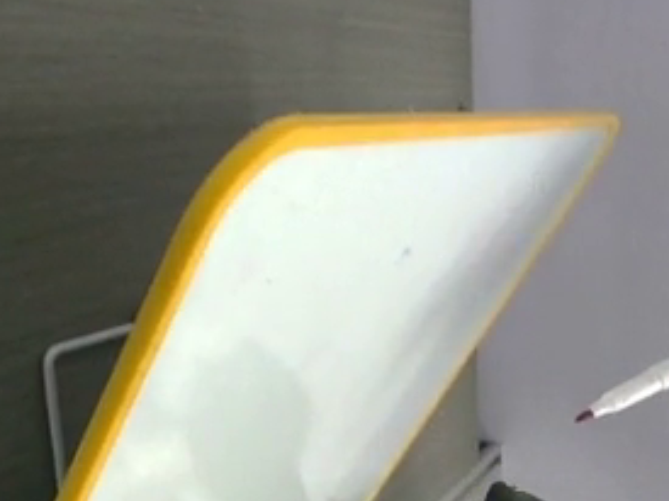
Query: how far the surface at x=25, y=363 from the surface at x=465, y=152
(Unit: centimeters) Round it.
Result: They're about 19 cm apart.
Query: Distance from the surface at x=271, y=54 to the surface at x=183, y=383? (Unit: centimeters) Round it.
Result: Somewhere around 35 cm.
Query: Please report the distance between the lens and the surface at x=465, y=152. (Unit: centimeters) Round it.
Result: Maybe 31 cm.
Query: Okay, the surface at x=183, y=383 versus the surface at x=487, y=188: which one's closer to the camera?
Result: That's the surface at x=183, y=383.
